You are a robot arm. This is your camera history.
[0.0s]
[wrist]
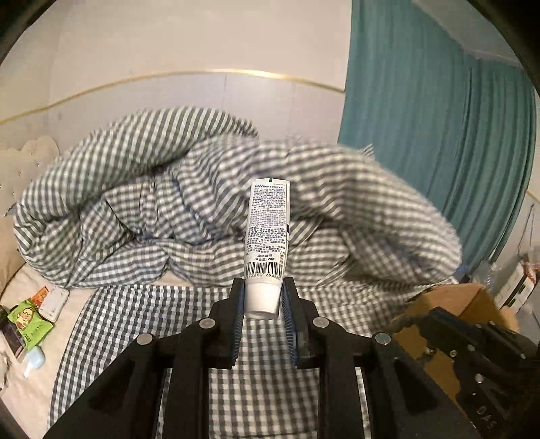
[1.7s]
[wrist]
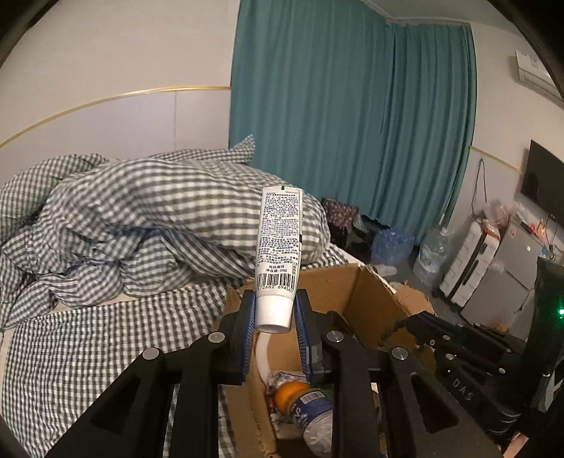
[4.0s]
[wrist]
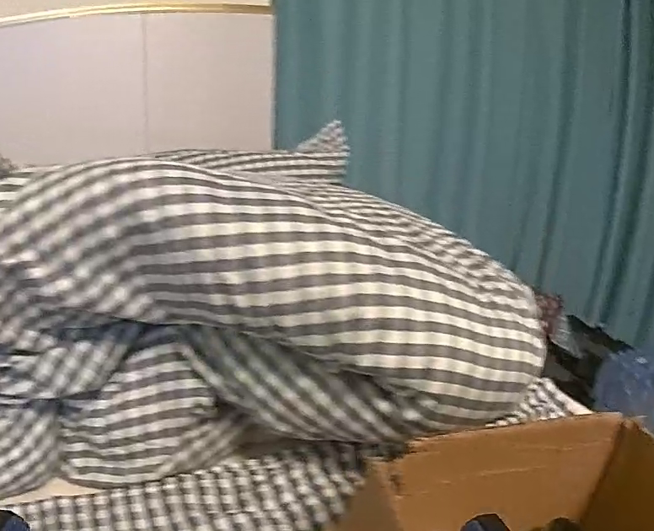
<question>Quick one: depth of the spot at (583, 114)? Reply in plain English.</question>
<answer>The camera is 76.5 inches from the spot at (583, 114).</answer>
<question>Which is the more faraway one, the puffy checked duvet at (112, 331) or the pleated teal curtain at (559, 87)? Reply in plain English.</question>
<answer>The pleated teal curtain is further away.</answer>
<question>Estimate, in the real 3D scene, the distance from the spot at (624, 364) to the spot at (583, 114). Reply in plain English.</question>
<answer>Best guess: 40.0 inches.</answer>
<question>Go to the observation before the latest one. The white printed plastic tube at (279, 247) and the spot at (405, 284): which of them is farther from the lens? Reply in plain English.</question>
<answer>The spot at (405, 284) sits farther back.</answer>
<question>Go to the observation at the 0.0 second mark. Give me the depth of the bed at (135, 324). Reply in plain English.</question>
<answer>Approximately 13.5 inches.</answer>
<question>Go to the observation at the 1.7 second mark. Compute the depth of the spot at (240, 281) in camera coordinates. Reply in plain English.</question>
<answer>Approximately 19.9 inches.</answer>
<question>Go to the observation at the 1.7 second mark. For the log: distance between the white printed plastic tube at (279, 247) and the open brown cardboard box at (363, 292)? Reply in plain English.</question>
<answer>It comes to 12.3 inches.</answer>
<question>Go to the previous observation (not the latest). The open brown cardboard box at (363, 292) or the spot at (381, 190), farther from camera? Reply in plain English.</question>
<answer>Looks like the spot at (381, 190).</answer>
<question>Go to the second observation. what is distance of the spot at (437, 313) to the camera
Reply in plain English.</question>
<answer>The spot at (437, 313) sits about 46.6 inches away.</answer>
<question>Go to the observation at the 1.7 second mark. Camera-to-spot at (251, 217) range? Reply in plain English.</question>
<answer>Somewhere near 14.3 inches.</answer>
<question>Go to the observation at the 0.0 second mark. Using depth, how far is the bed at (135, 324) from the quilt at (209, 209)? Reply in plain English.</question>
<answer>I get 11.4 inches.</answer>
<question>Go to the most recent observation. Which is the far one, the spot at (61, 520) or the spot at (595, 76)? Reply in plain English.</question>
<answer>Farther: the spot at (595, 76)</answer>
